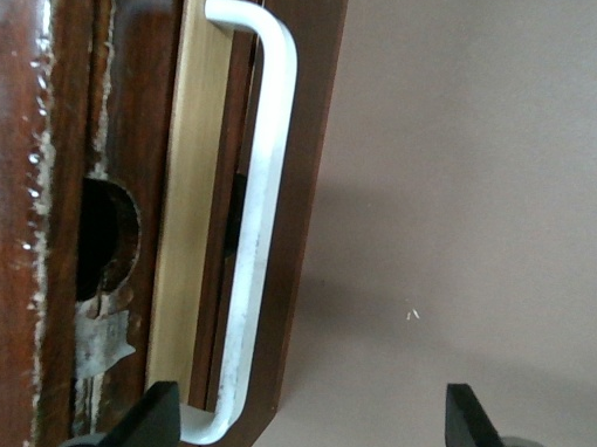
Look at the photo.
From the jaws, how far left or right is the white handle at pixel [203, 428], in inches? 1.8 in left.
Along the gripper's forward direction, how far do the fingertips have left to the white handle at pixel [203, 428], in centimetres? 1.4 cm.
